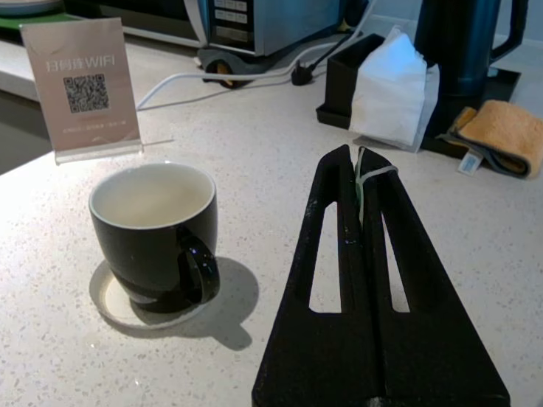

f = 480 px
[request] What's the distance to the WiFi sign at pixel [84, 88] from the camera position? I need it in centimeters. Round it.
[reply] about 56 cm
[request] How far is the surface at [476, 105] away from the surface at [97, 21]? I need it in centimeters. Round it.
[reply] about 54 cm
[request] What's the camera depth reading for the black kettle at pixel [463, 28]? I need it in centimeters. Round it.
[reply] about 69 cm
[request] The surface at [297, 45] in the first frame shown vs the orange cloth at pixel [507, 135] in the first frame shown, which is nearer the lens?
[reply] the orange cloth at pixel [507, 135] in the first frame shown
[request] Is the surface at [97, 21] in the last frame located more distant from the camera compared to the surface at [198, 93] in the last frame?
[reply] no
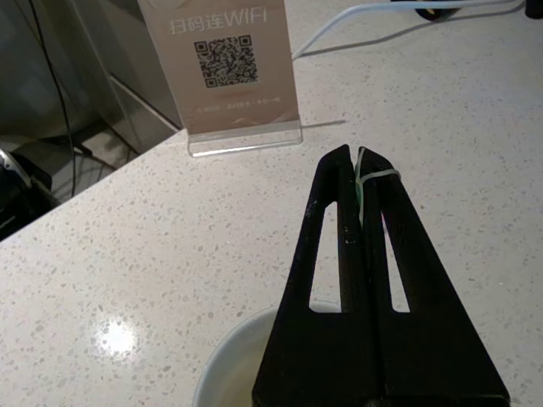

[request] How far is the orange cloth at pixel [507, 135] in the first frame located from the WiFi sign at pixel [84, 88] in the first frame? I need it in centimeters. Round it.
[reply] about 51 cm
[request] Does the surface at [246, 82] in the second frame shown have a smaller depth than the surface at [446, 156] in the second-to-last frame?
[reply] yes
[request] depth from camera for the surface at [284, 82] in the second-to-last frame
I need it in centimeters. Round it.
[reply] about 79 cm
